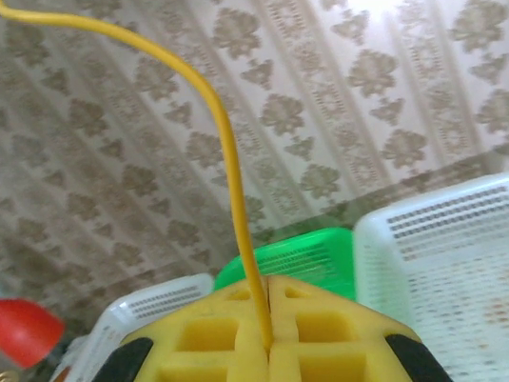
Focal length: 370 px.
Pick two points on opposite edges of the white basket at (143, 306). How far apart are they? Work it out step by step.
Real span ≈ 24.3 cm
Opposite edges: (76, 360), (191, 275)
Span in the image = √((191 - 76)² + (360 - 275)²) = 143 px
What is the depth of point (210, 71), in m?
0.535
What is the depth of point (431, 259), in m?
0.559
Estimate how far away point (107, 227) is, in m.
0.713
